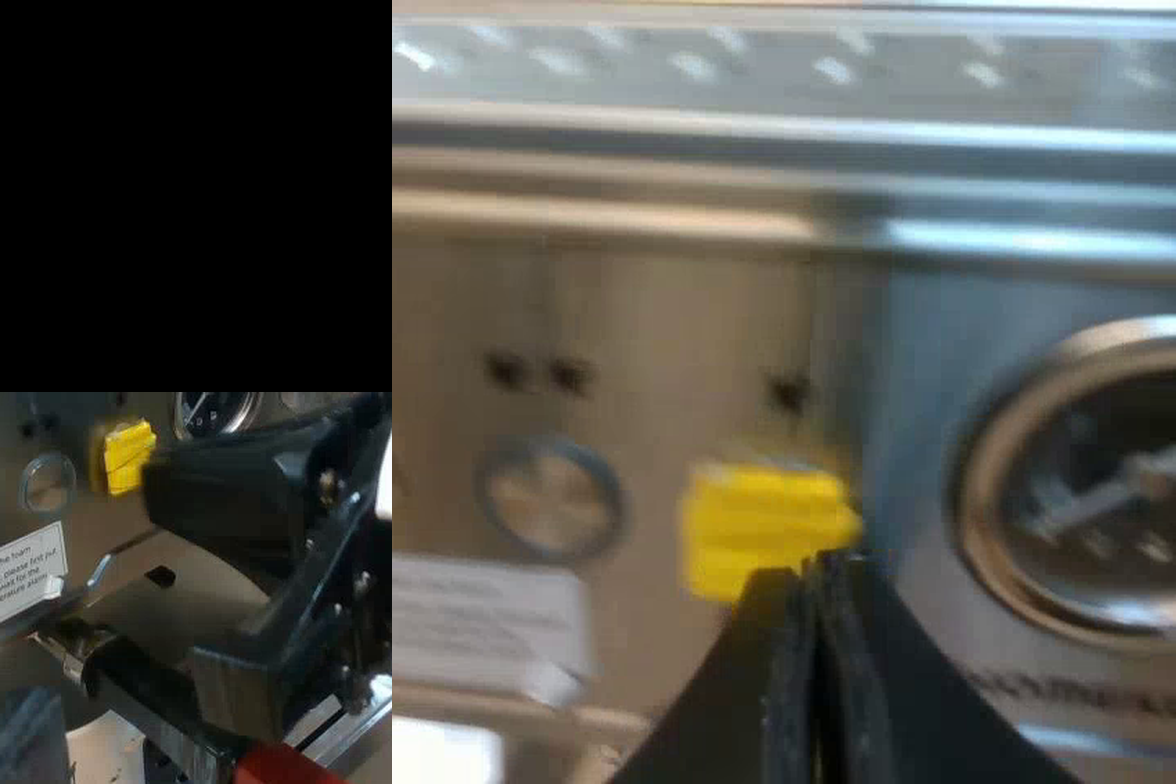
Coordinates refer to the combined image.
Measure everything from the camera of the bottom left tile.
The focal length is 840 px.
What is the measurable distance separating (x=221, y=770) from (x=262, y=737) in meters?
0.094

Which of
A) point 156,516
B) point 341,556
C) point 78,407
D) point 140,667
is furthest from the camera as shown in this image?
point 140,667

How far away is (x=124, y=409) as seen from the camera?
258mm

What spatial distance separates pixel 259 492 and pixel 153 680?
3.65 inches

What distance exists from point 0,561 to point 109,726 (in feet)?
0.403

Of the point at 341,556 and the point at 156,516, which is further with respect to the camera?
the point at 156,516

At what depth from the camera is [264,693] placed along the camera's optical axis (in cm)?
16.5

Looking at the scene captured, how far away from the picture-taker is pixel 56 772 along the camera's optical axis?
0.113 meters

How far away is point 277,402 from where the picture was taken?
1.021ft

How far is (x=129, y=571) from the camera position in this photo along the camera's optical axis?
28.9 cm

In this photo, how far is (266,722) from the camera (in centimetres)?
16.9

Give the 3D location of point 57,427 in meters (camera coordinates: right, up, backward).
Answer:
(-0.040, 0.046, -0.243)

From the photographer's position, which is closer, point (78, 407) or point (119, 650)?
point (78, 407)

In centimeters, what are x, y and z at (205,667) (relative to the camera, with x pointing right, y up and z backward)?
(0.2, -1.6, -17.2)

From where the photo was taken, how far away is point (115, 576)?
286 mm

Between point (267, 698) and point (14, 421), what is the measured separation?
114mm

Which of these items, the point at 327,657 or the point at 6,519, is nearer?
the point at 327,657

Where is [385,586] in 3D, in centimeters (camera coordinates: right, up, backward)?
(4.6, 0.0, -20.1)

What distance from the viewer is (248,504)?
0.230 meters

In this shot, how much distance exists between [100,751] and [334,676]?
18.5 cm

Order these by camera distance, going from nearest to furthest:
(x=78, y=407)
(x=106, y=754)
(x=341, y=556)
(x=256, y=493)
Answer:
(x=341, y=556), (x=256, y=493), (x=78, y=407), (x=106, y=754)

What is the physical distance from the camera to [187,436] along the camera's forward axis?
0.933 ft

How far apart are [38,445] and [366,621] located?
107 mm
